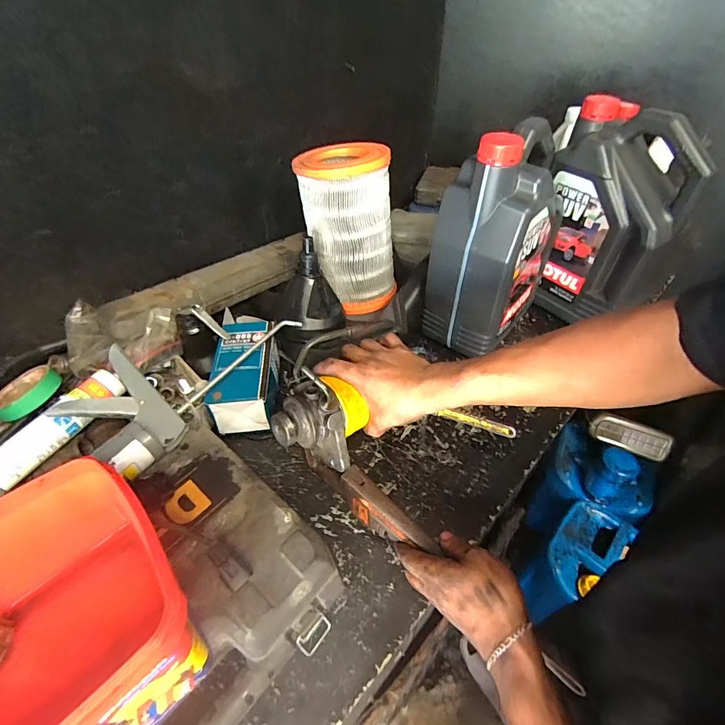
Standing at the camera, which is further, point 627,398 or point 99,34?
point 99,34

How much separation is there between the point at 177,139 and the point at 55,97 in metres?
0.15

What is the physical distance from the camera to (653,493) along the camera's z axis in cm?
113.5

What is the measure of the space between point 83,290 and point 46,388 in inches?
6.58

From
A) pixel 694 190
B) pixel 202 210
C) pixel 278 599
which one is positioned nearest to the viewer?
pixel 278 599

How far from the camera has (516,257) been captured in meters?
0.56

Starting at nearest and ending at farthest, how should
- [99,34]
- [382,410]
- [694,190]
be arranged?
[382,410]
[99,34]
[694,190]

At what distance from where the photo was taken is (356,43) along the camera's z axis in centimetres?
91.9

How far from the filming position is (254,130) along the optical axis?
0.70 meters

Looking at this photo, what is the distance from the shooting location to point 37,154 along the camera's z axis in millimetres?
531

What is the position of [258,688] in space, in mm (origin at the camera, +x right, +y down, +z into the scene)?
(-92, 288, 347)

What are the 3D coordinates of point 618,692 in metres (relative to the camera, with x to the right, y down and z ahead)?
(0.181, 0.234, 0.278)

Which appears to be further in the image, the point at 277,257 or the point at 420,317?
the point at 277,257

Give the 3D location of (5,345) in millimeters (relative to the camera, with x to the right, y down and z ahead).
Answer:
(-547, -27, 602)

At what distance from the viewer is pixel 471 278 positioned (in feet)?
1.96

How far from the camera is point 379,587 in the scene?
45.3cm

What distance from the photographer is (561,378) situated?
0.38m

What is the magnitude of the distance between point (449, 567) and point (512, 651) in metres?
0.08

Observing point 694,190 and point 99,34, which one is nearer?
point 99,34

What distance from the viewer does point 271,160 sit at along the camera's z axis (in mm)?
756

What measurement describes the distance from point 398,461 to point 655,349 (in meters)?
0.34

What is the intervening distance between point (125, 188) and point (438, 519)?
68.1cm

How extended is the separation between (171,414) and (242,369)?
13.3 cm
